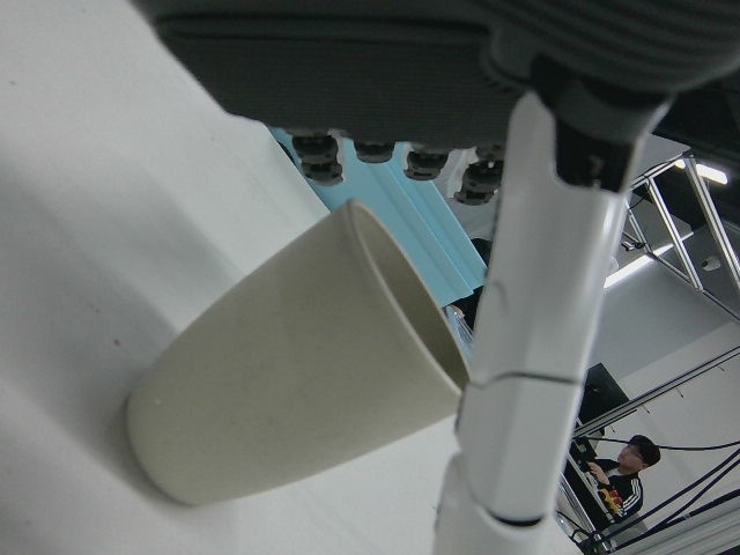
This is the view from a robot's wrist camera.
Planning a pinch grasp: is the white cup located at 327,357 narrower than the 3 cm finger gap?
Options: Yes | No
No
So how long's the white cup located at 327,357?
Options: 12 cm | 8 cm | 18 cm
12 cm
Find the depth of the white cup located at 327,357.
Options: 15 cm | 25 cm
15 cm
